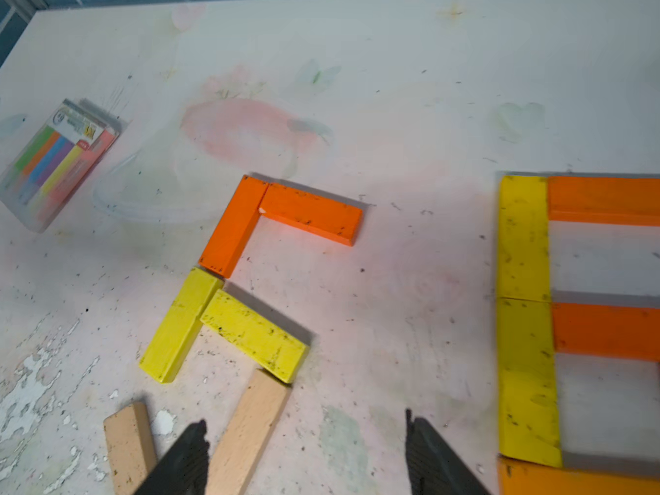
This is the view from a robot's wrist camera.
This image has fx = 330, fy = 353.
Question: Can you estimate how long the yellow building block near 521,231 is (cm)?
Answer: Roughly 8.8 cm.

